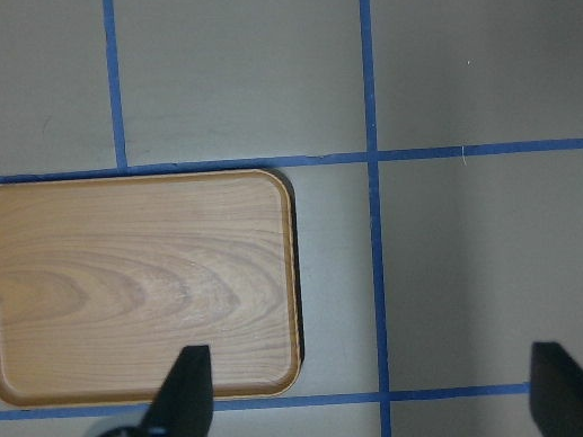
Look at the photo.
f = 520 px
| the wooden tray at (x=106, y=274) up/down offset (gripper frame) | Down by 0.084 m. |
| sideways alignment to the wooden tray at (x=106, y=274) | Left by 0.229 m. |
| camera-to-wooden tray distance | 0.512 m. |
